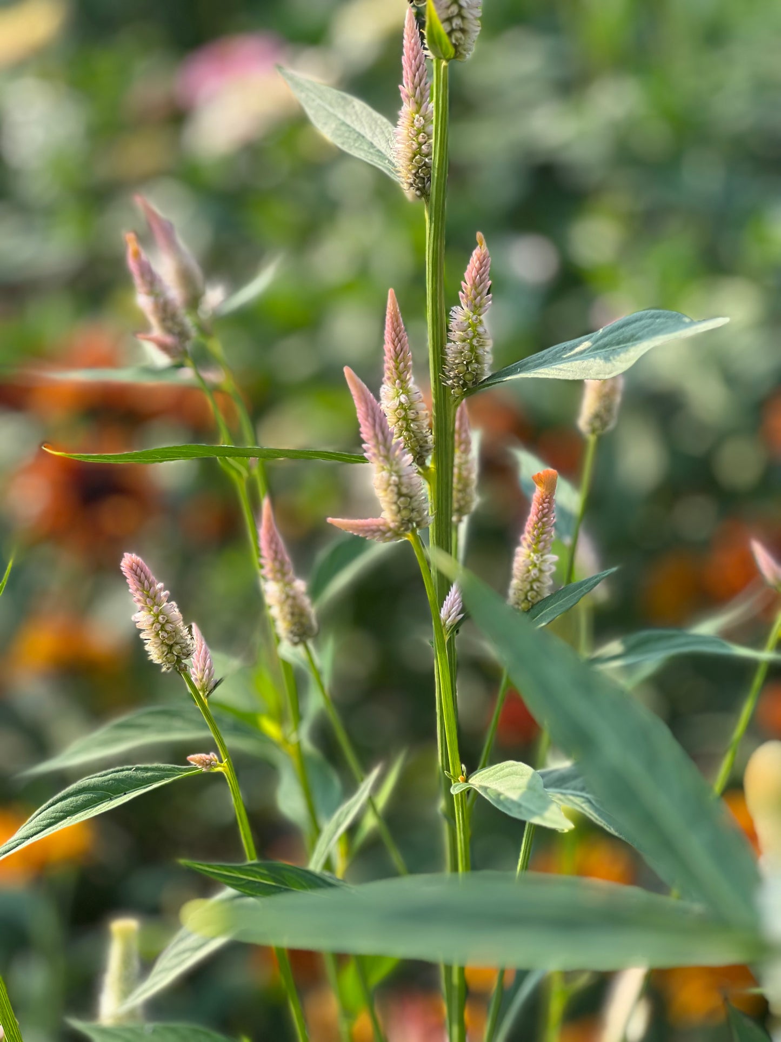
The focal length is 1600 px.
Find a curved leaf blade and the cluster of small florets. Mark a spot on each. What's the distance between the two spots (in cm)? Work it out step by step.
Curved leaf blade: at (603, 348), depth ≈ 42.3 cm
Cluster of small florets: at (471, 326), depth ≈ 43.0 cm
Difference in the image plane ≈ 3.5 cm
Depth difference = 43.0 - 42.3 = 0.7 cm
Distance = √(difference in the image plane² + depth difference²) = √(3.5² + 0.7²) = 3.6 cm
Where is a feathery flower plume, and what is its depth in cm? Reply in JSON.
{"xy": [414, 115], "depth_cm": 42.8}
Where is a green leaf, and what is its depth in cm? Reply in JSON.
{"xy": [489, 922], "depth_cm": 29.4}
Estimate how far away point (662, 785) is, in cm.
32.7
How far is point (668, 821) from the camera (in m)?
0.323
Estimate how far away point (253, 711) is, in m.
0.577
